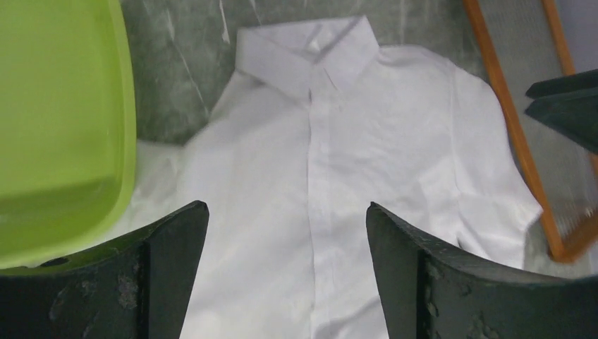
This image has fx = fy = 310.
[request] Robot self-check: advance 400 millimetres in gripper direction; still short of the shirt at (352, 141)? (Y/N)
[reply] N
[request] To get my fingers lined up with the shirt at (352, 141), which way and how far do I move sideways?
[reply] right 76 millimetres
